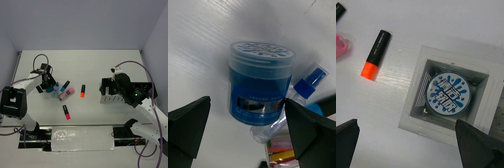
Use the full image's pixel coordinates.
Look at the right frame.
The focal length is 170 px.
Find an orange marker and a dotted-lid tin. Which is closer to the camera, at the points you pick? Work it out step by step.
Orange marker: at (376, 54), depth ≈ 34.2 cm
Dotted-lid tin: at (448, 93), depth ≈ 23.1 cm
Depths: 23.1 < 34.2
Closer: dotted-lid tin
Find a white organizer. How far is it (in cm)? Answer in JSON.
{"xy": [413, 116], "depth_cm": 21.7}
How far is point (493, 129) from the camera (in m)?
0.282
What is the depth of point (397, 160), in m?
0.344
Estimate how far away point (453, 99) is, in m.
0.230
